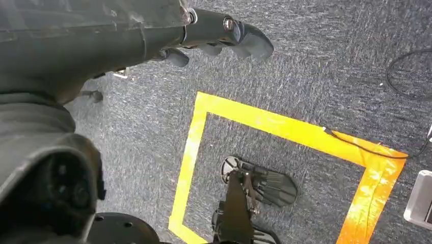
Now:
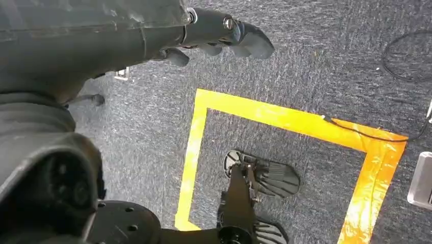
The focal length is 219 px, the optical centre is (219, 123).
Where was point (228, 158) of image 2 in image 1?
[226, 164]
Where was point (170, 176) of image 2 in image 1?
[166, 177]
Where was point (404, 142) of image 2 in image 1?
[403, 159]
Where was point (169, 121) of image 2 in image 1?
[167, 122]
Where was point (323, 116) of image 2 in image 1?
[324, 128]
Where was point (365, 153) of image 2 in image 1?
[364, 168]
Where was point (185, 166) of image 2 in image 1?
[181, 169]
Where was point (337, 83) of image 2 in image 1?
[340, 96]
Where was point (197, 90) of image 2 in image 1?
[198, 93]
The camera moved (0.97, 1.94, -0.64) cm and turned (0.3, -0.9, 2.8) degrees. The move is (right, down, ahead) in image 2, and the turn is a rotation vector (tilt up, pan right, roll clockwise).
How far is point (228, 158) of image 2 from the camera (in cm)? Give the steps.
Same point in image 1: (226, 164)
Lens distortion: small
Corrected for the turn = (226, 164) rotated by (-0.3, 0.9, -2.8) degrees = (231, 165)
Parallax in y = 165 - 158 = 7 px, too small to triangulate
Depth by eye ≈ 68.8 cm
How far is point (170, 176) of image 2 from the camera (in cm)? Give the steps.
Same point in image 1: (166, 177)
Lens distortion: small
Corrected for the turn = (166, 177) rotated by (-0.3, 0.9, -2.8) degrees = (172, 180)
Parallax in y = 180 - 176 = 4 px, too small to triangulate
Depth by eye ≈ 86.9 cm
